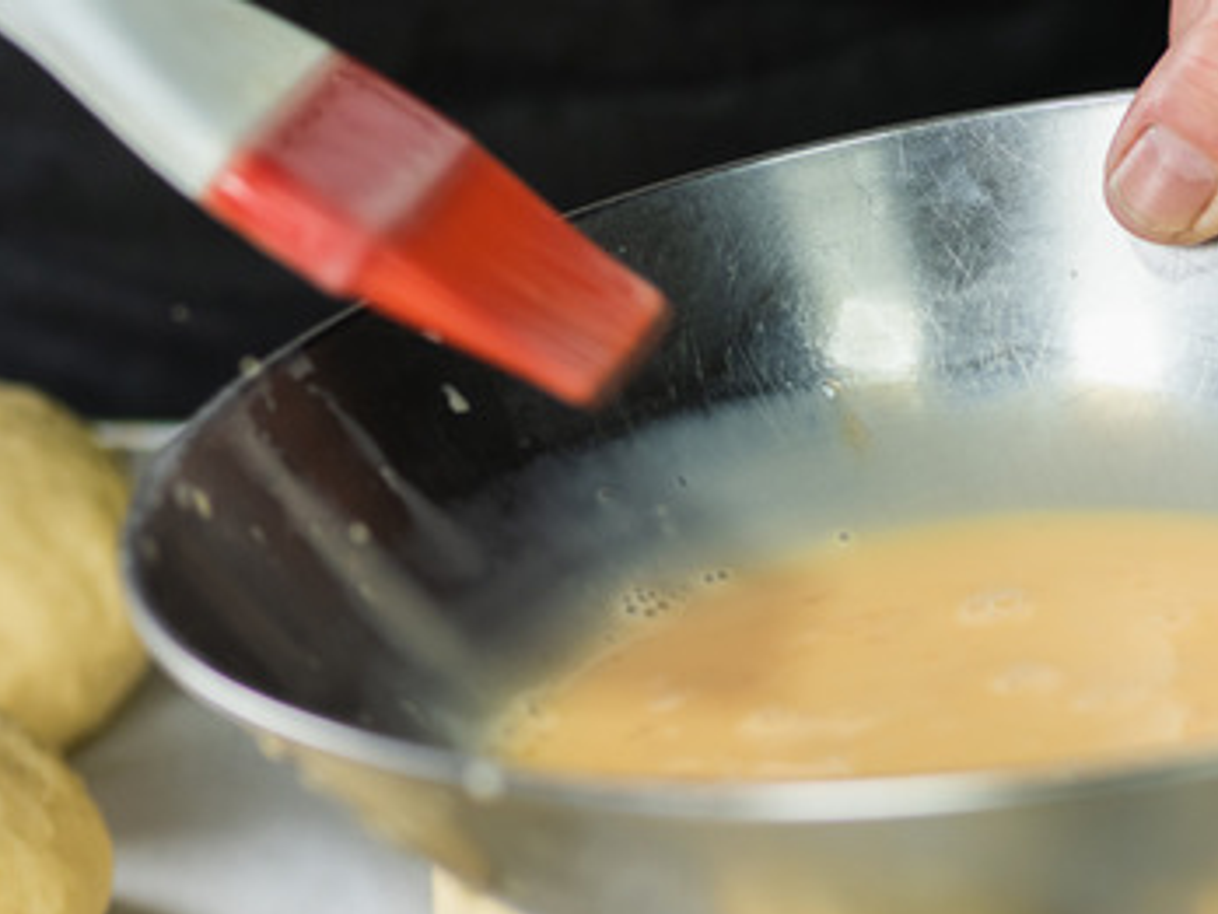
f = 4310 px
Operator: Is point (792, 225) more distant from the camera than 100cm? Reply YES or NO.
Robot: NO
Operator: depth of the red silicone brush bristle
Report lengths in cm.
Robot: The red silicone brush bristle lies at roughly 56.8cm from the camera.
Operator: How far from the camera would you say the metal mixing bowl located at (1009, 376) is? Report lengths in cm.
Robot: The camera sees the metal mixing bowl located at (1009, 376) at a depth of 64.6cm.
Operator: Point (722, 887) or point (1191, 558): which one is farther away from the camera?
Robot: Between point (722, 887) and point (1191, 558), the one lying at greater depth is point (1191, 558).
